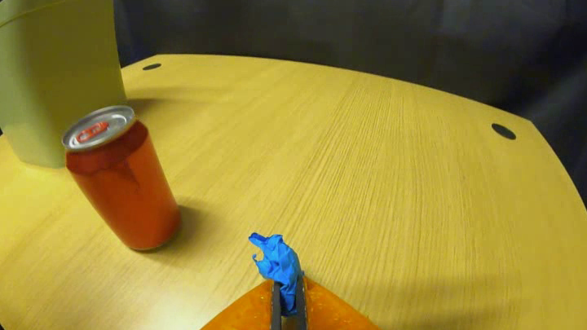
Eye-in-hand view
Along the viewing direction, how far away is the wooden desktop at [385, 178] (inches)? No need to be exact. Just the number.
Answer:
10
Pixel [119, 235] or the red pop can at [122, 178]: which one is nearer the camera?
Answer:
red pop can at [122, 178]
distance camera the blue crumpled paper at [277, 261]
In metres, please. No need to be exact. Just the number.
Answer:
0.14
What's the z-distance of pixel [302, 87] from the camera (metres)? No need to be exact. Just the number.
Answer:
0.46
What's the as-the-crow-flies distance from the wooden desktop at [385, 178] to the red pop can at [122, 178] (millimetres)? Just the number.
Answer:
242
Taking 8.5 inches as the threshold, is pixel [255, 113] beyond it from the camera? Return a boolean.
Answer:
True
